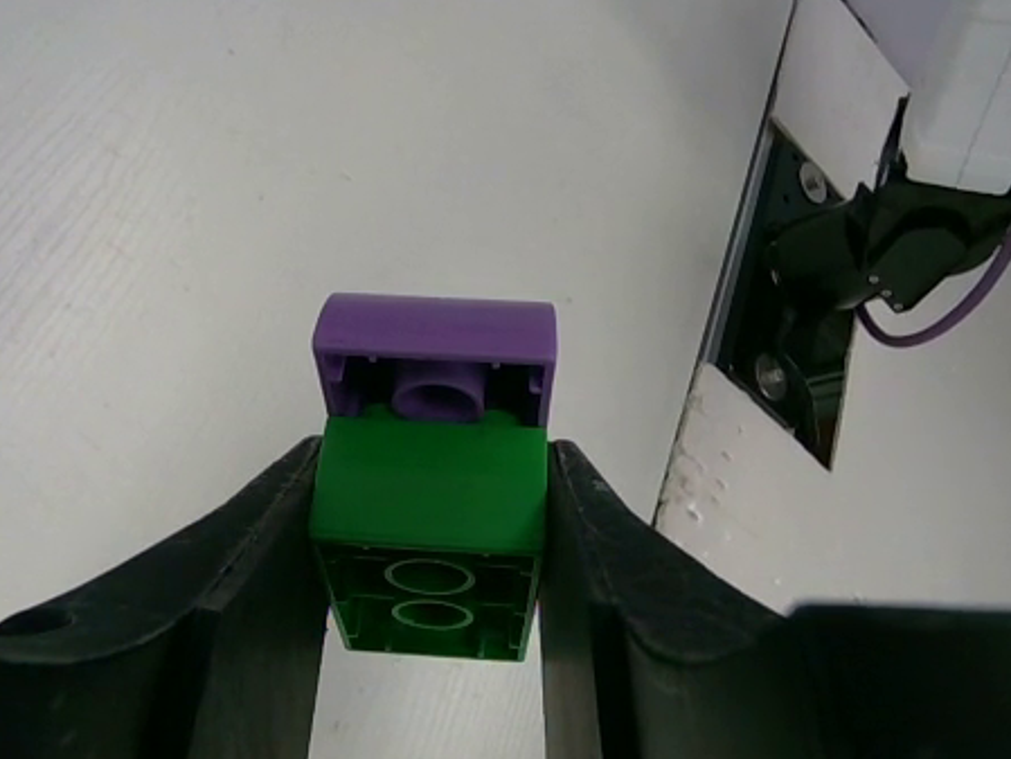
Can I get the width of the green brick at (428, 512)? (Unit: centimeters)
About 3.0 centimeters.

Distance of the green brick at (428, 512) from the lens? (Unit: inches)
Around 4.5 inches.

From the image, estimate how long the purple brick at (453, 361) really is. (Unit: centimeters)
I'd put the purple brick at (453, 361) at 3.1 centimeters.

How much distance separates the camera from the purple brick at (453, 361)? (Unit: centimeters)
I'd estimate 11.7 centimeters.

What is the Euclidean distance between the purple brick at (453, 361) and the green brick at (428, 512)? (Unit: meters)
I get 0.020 meters.

